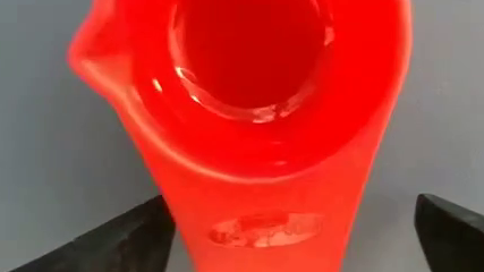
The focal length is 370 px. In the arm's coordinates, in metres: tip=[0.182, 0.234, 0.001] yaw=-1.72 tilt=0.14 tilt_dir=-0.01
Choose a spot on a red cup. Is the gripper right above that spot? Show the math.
Red cup: at (247, 75)
Spot straight below the gripper: (306, 218)
Offset right in the picture ≈ -0.016 m
Offset up in the picture ≈ 0.041 m
Picture right, in the arm's axes = (cos(yaw), sin(yaw)) = (cos(-1.72), sin(-1.72)) = (-0.149, -0.989)
Picture up, in the arm's axes = (-sin(yaw), cos(yaw)) = (0.989, -0.149)
Move = offset right × picture right + offset up × picture up = -0.016 × (-0.149, -0.989) + 0.041 × (0.989, -0.149) = (0.043, 0.010) m
Target = tip + move = (0.182, 0.234) + (0.043, 0.010) = (0.225, 0.244) m
Length of the move = √(0.043² + 0.010²) = 0.044 m
Lined up (within 0.02 m)? 0.044 ≥ 0.02, so no
